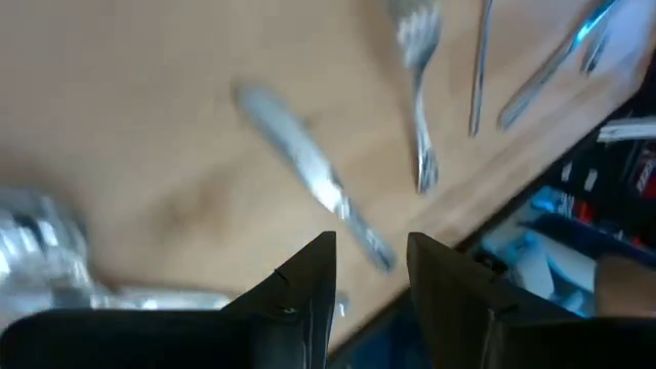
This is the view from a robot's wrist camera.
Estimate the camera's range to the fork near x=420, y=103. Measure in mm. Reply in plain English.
The estimated depth of the fork near x=420, y=103 from the camera is 241 mm.
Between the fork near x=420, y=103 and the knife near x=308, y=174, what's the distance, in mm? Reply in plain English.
The fork near x=420, y=103 and the knife near x=308, y=174 are 101 mm apart.
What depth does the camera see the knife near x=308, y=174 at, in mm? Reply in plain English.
The knife near x=308, y=174 is at a depth of 210 mm.
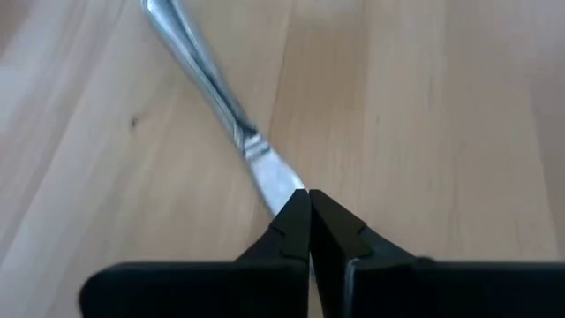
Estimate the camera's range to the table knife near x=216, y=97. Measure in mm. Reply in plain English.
The estimated depth of the table knife near x=216, y=97 from the camera is 140 mm.
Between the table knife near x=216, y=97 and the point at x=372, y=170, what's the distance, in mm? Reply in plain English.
The table knife near x=216, y=97 and the point at x=372, y=170 are 82 mm apart.
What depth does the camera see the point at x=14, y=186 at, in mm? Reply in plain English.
The point at x=14, y=186 is at a depth of 120 mm.
